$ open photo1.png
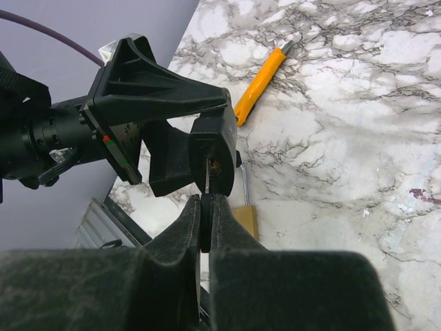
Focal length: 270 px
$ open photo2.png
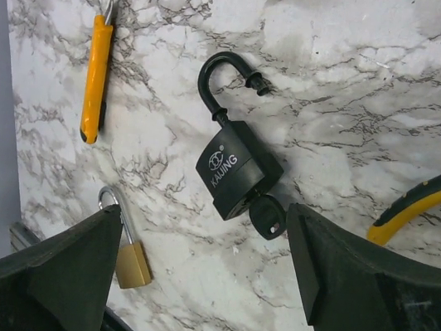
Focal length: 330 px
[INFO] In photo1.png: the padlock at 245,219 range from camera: 335 millimeters
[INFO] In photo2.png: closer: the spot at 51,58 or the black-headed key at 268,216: the black-headed key at 268,216
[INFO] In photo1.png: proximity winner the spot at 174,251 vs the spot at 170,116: the spot at 174,251
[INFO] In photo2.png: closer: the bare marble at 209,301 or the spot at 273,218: the spot at 273,218
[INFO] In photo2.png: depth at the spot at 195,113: 268 millimeters
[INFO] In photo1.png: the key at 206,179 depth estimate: 183 millimeters
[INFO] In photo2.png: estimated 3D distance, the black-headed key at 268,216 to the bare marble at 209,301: 126 millimeters
